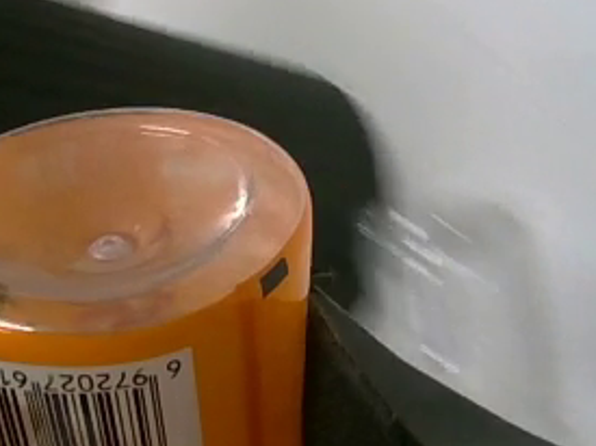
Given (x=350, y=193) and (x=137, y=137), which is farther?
(x=350, y=193)

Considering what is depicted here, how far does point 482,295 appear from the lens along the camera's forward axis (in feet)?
1.440

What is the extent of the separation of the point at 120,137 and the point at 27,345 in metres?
0.047

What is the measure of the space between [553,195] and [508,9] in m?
0.095

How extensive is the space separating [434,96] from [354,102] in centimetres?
5.2

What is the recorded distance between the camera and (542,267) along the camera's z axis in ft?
1.366

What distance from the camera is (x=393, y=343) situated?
47.6 centimetres

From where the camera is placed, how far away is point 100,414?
0.339 feet

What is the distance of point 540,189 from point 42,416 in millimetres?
348

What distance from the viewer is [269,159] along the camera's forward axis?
12.9 centimetres

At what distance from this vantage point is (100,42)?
349 mm

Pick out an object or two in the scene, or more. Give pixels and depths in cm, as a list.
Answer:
- bin (81,59): 33.6 cm
- orange bottle (113,386): 10.1 cm

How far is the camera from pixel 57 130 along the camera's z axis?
13.6 centimetres

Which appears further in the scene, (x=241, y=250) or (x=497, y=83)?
(x=497, y=83)

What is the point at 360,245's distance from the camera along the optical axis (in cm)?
44.8

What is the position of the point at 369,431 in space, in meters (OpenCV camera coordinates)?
(0.007, 0.023, 0.095)

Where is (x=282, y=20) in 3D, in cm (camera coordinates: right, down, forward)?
(-1.1, -13.0, 54.5)
